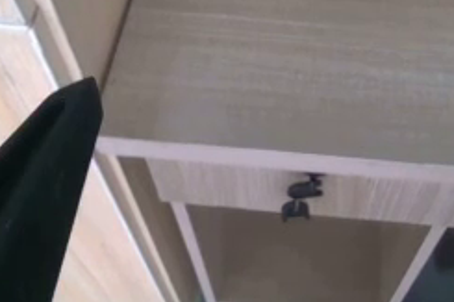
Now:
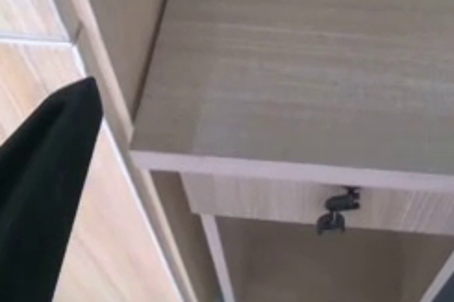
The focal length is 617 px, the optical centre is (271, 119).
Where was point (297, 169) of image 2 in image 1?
[259, 156]
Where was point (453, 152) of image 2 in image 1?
[414, 140]
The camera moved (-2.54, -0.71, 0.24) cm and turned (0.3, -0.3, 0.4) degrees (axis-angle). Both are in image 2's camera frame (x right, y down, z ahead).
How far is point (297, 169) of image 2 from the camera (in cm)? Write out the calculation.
Same point in image 1: (259, 156)
Lens distortion: small
Corrected for the turn = (259, 156) rotated by (-0.3, 0.3, -0.4) degrees = (262, 159)
Parallax in x = 262 - 297 = -35 px
Pixels from centre = 262 - 271 = -9 px
Depth = (focal length * move right - pixels from centre * move ahead) / parallax = (617 * (-2.54) - (-9) * 0.24) / (-35) = (-1567.18 - (-2.16)) / (-35) = -1565.02 / (-35) = 44.7 cm
